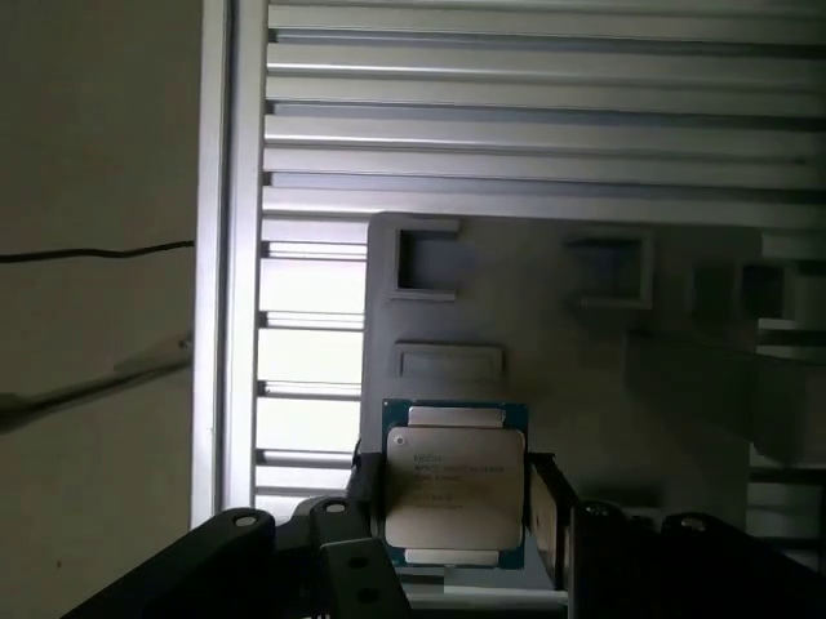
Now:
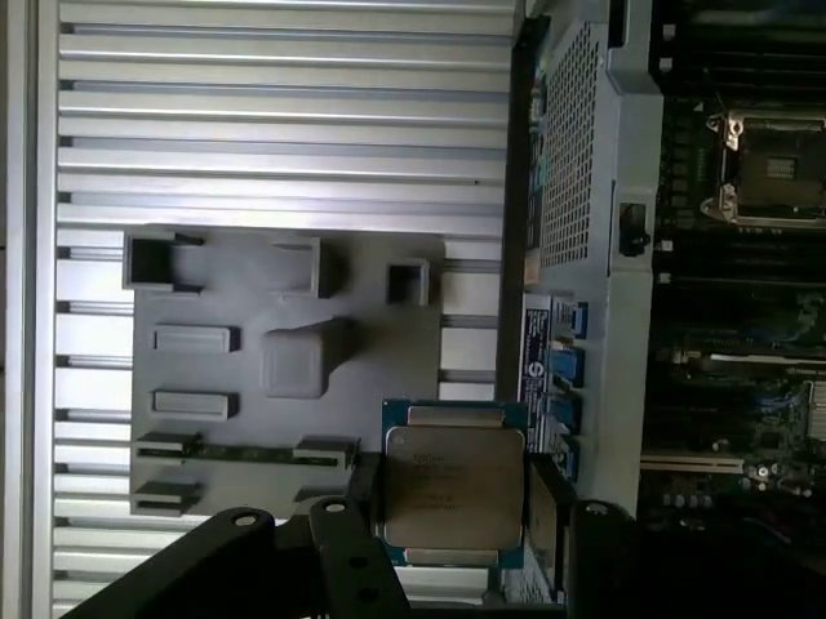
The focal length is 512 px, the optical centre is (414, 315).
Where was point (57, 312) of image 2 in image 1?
[259, 326]
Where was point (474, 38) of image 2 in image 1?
out of view
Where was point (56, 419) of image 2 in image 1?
[256, 462]
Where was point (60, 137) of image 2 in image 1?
[267, 102]
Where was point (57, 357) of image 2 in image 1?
[258, 383]
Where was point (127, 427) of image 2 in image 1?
[348, 473]
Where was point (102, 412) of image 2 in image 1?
[313, 452]
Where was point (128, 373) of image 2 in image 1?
[353, 404]
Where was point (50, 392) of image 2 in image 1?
[249, 426]
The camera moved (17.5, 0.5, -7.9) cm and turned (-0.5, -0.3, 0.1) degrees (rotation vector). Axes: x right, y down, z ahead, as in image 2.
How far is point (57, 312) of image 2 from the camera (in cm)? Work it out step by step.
Match in image 1: (259, 326)
Lens distortion: small
Corrected for the turn = (259, 326) rotated by (0.5, 0.3, -0.1) degrees = (262, 322)
Disparity in x = 262 − 57 = 205 px
Pixels from centre = 262 − 414 = -152 px
Depth = (focal length × move right − pixels from centre × move ahead) ÷ disparity = (512 × 17.5 − (-152) × (-7.9)) ÷ 205 = (8960 − 1200.8) ÷ 205 = 7759.2 ÷ 205 = 37.8 cm
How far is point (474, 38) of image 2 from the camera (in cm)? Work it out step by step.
Match in image 1: out of view, so can't triangulate
Estimated depth ≈ 35.5 cm
